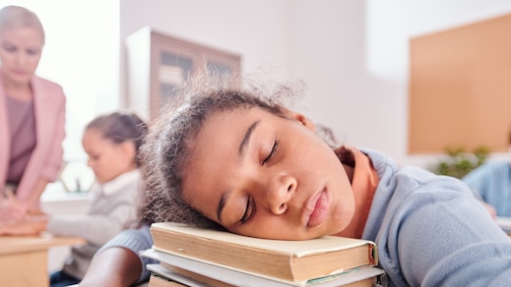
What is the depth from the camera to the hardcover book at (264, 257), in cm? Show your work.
Edge pixels: (153, 244), (377, 264)
Actual size across the line of sight ~ 23.2 cm
Size in pixels = sqrt((377 - 153)**2 + (264 - 244)**2) = 225 px
Focal length ~ 410 px
Depth = focal length * actual size / size in pixels = 410 * 23.2 / 225 = 42.3 cm
